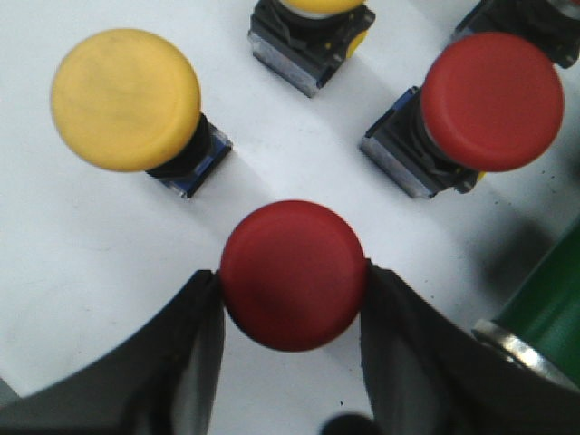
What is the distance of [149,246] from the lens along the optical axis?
0.609 feet

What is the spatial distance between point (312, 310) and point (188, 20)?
143 mm

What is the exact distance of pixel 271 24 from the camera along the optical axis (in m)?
0.158

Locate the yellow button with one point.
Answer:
(126, 98)

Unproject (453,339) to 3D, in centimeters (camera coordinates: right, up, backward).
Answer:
(3.0, -2.6, -8.3)

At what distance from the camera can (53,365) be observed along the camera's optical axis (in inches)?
7.06

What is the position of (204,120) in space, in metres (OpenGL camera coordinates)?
(-0.029, 0.026, -0.150)

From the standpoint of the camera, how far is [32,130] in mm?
187

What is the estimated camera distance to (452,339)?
8.3 cm

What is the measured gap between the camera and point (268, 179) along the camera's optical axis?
19.1 cm

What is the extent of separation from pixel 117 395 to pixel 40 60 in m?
0.175

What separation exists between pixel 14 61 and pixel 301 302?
0.165 meters

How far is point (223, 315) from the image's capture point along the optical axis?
122mm

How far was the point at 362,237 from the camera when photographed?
19.1 centimetres

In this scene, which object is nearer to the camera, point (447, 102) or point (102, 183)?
point (447, 102)

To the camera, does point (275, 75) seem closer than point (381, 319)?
No

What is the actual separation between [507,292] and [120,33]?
17.6cm

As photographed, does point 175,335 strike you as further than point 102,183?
No
